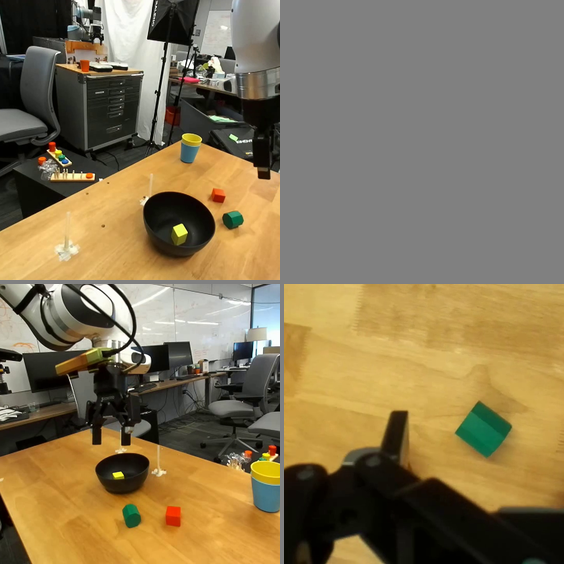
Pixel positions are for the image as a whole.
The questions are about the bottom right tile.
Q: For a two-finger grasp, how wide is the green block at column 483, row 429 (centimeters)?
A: 3.9 cm
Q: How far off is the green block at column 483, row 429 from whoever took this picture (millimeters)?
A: 331 mm
